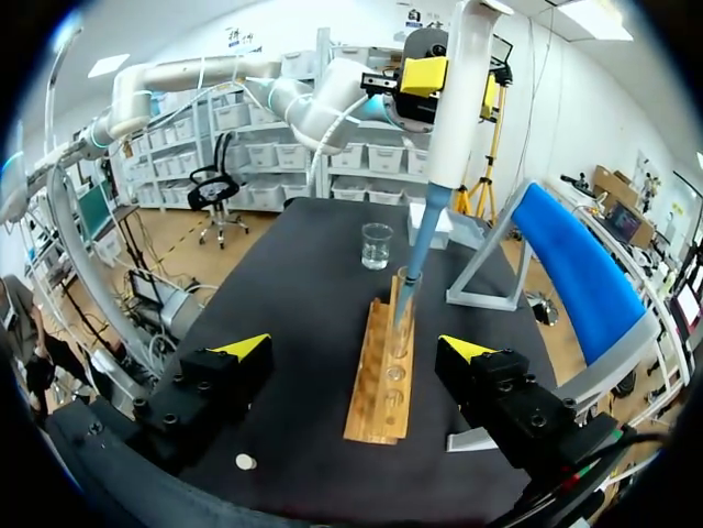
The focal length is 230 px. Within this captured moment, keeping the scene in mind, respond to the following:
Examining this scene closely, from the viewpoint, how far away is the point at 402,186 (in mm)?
2100

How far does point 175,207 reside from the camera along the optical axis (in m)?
2.387

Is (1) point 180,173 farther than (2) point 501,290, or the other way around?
(1) point 180,173

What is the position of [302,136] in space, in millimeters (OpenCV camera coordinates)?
(-90, -202, 348)

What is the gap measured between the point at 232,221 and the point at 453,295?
6.994ft

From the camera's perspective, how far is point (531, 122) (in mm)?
1595

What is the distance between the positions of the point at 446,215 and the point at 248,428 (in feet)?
2.108

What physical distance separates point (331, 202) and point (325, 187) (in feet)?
4.311

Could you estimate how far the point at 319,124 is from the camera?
32.7 centimetres

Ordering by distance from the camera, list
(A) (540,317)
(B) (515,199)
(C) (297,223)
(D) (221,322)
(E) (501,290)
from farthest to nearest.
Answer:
(A) (540,317) → (C) (297,223) → (E) (501,290) → (D) (221,322) → (B) (515,199)

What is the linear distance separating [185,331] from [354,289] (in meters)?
1.018

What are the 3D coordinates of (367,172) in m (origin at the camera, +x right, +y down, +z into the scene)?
(0.094, -0.700, 1.836)

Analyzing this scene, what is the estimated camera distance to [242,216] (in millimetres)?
2288

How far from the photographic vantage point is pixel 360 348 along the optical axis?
0.352 m

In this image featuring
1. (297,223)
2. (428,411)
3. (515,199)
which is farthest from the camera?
(297,223)

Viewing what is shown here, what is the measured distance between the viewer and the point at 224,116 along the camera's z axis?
5.276 ft

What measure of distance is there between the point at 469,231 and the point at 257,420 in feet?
2.150

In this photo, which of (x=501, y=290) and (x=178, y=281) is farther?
(x=178, y=281)

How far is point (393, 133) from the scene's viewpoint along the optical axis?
186.3 cm

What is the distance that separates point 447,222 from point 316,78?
5.419ft

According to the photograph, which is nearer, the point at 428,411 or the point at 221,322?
the point at 428,411

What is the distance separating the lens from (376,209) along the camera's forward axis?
749 mm

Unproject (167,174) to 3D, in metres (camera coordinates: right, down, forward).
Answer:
(-2.437, -1.063, 2.116)
